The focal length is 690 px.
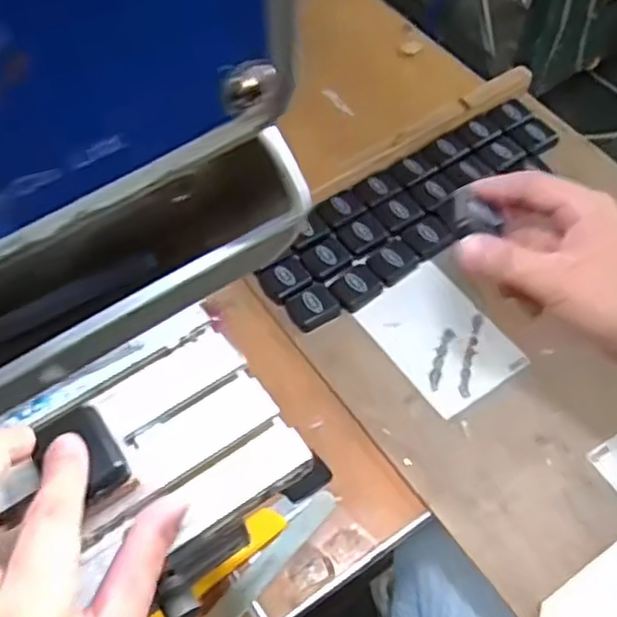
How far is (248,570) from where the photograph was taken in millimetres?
521

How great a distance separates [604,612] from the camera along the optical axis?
495 millimetres

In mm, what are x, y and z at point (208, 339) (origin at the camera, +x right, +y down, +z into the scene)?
(-57, 18, 389)

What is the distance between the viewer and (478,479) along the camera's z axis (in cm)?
55.6

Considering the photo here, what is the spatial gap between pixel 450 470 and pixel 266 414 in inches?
10.13

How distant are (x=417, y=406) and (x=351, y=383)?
62 millimetres

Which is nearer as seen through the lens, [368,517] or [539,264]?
[539,264]

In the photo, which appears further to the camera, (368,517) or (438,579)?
(438,579)

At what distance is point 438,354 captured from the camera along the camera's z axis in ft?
2.03

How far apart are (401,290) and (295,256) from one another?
109 mm

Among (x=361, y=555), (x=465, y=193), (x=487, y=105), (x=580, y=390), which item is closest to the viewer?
(x=465, y=193)

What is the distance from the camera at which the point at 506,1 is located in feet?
6.68

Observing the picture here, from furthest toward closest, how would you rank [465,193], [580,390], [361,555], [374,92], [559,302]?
1. [374,92]
2. [580,390]
3. [361,555]
4. [465,193]
5. [559,302]

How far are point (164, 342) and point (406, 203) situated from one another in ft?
1.28

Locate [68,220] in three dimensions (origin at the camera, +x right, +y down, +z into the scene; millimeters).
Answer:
(-40, -14, 114)

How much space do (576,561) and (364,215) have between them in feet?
1.22

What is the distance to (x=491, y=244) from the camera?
0.43 meters

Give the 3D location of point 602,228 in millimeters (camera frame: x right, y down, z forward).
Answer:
(176, -47, 416)

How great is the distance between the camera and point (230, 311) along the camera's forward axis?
2.131 ft

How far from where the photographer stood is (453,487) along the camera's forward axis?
0.55 m

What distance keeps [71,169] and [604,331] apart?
0.37 metres

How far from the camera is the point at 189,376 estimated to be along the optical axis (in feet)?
1.24
